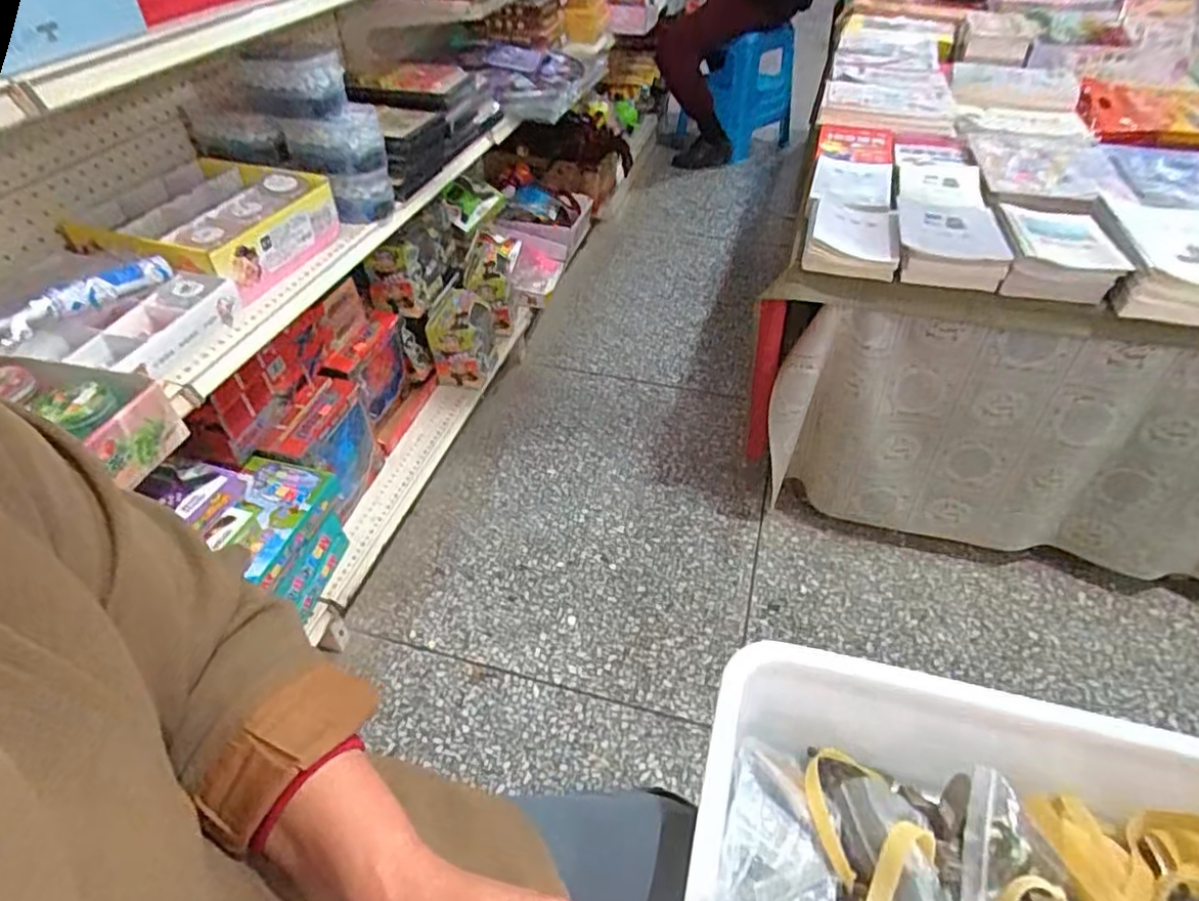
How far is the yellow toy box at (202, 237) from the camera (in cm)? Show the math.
Edges: (63, 219), (308, 260)
Physical span ≈ 35.6 cm
Apparent span = √((308 − 63)² + (260 − 219)²) = 248 px
Focal length ≈ 660 px
Distance = focal length × physical span ÷ apparent span = 660 × 35.6 ÷ 248 = 94.7 cm
